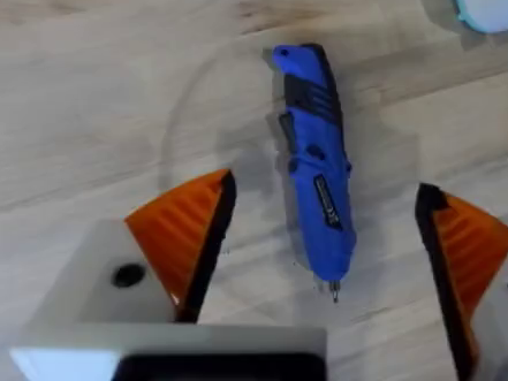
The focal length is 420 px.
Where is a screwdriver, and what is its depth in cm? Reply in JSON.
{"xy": [319, 167], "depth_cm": 34.7}
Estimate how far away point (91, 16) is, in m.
0.337
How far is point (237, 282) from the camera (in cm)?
38.6
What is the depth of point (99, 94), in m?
0.344
